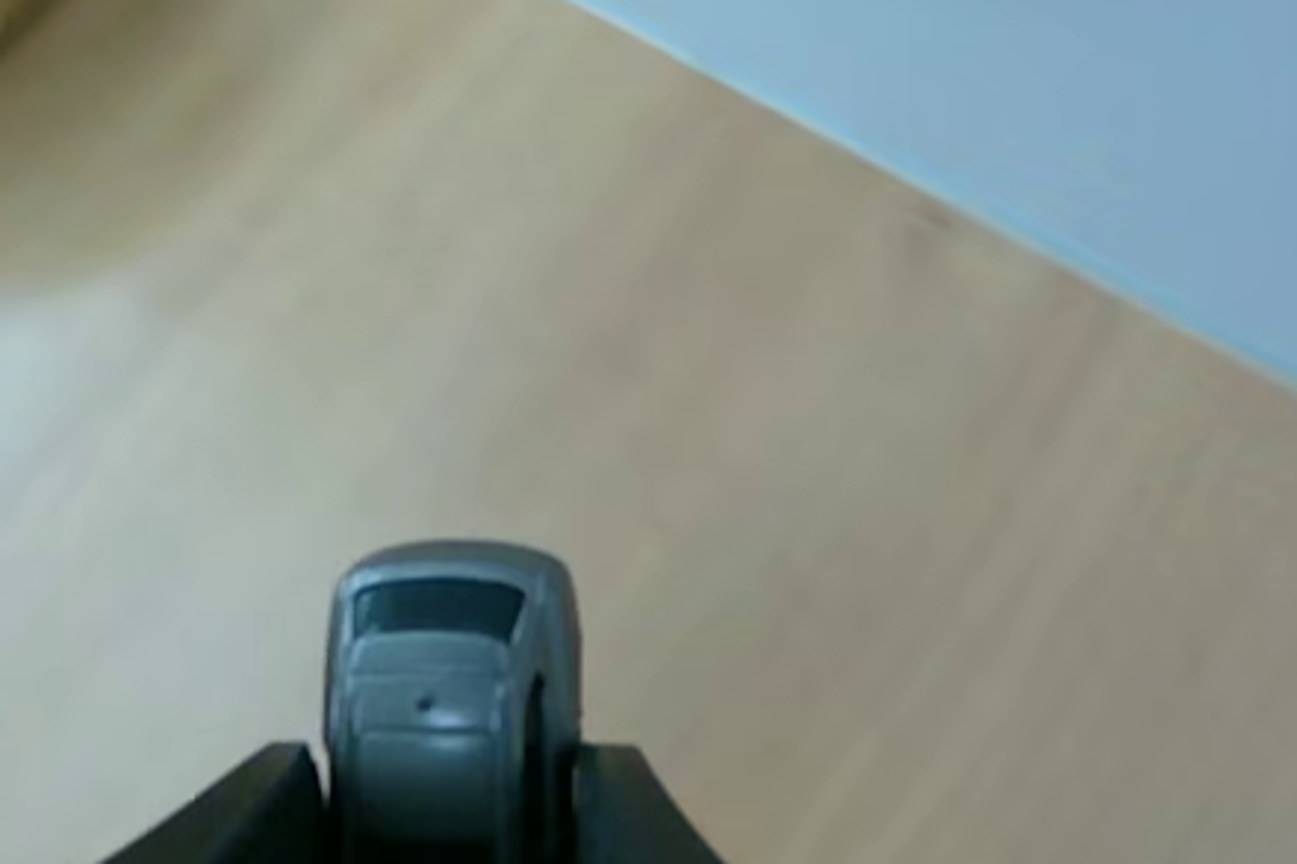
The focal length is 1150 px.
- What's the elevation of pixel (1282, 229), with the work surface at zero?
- 42mm.
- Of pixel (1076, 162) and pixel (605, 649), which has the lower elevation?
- Pixel (605, 649).
